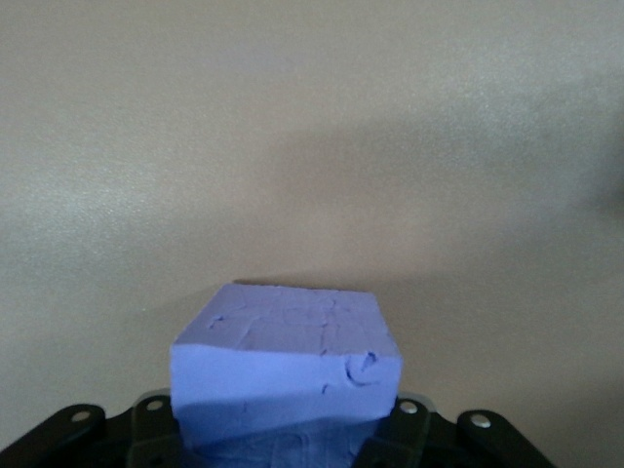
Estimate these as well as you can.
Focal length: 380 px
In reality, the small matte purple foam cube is 6.3cm wide.
